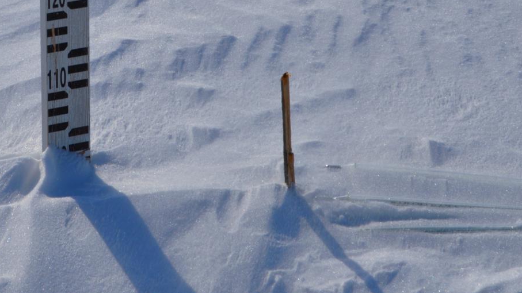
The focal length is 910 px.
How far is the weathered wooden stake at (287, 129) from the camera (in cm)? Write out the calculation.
Opposite edges: (284, 72), (290, 187)
True size ≈ 36.5 cm
Apparent size = √((290 − 284)² + (187 − 72)²) = 115 px
Distance = focal length × true size / apparent size = 910 × 36.5 / 115 = 288.8 cm
